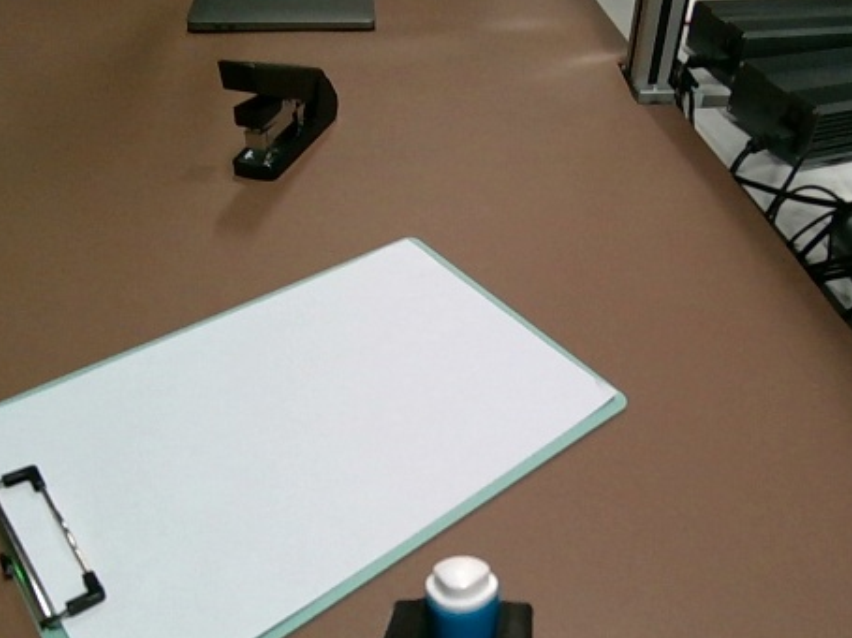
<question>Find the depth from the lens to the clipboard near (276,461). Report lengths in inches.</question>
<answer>About 15.1 in from the camera.</answer>
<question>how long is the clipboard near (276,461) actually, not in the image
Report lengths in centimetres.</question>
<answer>Roughly 30.9 cm.</answer>
